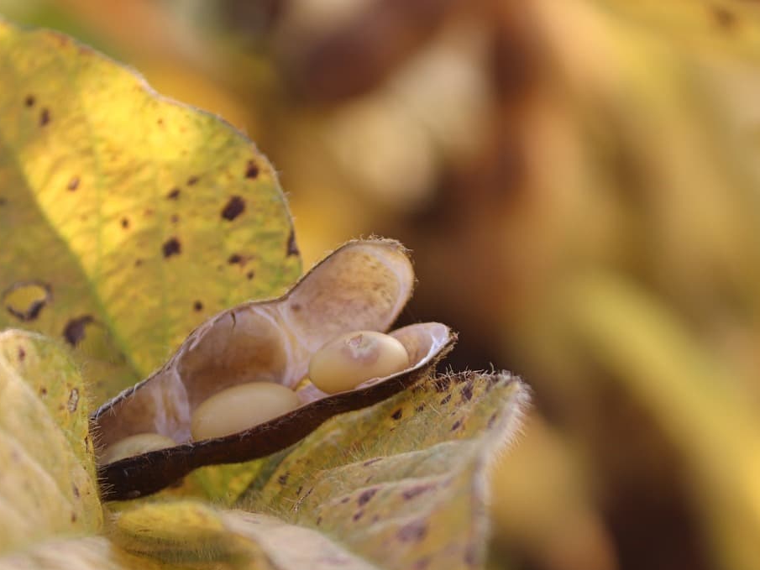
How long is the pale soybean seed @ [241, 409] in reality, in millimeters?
10
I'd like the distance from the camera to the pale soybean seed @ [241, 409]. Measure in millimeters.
158
